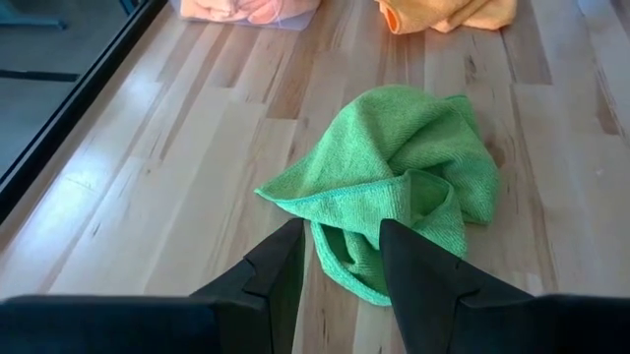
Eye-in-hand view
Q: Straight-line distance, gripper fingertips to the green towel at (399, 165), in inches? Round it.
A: roughly 6in
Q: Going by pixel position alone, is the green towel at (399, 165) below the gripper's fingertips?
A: no
